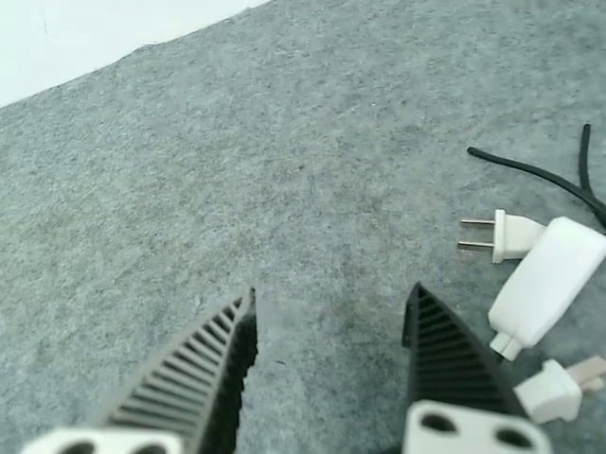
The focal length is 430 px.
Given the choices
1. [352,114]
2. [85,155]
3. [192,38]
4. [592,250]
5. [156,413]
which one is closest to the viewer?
[156,413]

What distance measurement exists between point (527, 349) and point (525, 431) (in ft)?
0.338

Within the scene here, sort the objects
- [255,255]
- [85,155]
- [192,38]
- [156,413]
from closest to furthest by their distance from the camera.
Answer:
[156,413]
[255,255]
[85,155]
[192,38]

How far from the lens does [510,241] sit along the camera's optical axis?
17.8 centimetres

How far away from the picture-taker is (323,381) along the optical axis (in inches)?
6.87

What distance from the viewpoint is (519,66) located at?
0.229m

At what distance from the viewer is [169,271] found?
21.8cm

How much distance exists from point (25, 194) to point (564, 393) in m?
0.306

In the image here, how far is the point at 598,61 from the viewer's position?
8.60 inches

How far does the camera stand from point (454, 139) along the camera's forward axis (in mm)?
216

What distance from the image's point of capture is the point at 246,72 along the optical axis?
0.923ft

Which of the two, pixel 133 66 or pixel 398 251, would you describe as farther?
pixel 133 66

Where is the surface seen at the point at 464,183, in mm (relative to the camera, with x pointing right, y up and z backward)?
(78, 21, -203)

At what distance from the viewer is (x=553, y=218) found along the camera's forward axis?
0.604 feet

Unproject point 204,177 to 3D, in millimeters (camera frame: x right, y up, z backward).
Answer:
(-55, 29, -245)

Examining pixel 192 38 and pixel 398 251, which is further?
pixel 192 38

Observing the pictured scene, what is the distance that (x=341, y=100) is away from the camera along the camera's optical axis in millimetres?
248

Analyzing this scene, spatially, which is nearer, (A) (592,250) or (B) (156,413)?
(B) (156,413)

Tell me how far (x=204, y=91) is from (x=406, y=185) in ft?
0.503

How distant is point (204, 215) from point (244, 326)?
12.8cm

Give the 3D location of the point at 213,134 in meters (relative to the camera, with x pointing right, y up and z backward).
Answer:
(-0.053, 0.057, -0.260)

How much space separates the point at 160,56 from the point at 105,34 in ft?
0.165

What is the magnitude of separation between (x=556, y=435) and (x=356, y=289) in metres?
0.088
